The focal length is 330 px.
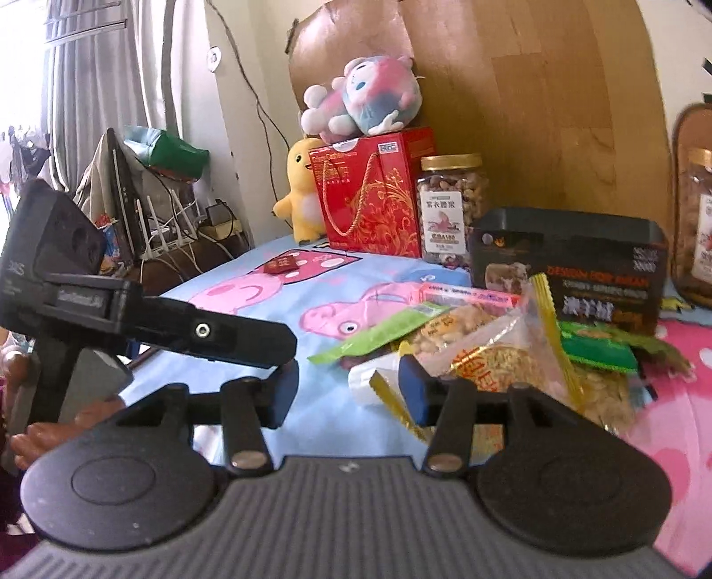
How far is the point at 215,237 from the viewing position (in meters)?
0.797

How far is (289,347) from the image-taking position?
0.131m

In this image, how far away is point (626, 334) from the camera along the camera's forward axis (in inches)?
6.83

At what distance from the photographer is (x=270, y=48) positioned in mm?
703

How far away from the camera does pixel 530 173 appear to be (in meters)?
0.436

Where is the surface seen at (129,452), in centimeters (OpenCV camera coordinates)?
(-4.4, 3.4, 5.0)

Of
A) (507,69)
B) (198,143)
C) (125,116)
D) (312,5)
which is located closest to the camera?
(507,69)

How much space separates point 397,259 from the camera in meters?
0.499

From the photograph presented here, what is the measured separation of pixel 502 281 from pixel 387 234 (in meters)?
0.260

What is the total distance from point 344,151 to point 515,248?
0.339 metres

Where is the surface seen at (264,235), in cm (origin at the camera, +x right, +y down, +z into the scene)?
(-22.6, -13.7, 88.3)

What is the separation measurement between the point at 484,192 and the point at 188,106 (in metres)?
0.928

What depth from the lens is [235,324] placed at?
122 mm

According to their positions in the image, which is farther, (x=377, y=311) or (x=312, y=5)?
(x=312, y=5)

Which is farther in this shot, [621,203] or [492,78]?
[492,78]

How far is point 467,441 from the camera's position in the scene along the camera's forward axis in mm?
62

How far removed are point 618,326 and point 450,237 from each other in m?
0.256

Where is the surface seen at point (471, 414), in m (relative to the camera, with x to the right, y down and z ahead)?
(0.031, 0.032, 0.073)

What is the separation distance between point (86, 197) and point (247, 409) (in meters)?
0.985

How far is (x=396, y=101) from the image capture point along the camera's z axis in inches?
17.45

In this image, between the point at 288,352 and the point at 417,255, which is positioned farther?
the point at 417,255

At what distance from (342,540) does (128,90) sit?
5.328 ft

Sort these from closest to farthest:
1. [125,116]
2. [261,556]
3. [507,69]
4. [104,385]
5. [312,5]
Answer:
[261,556] → [104,385] → [507,69] → [312,5] → [125,116]
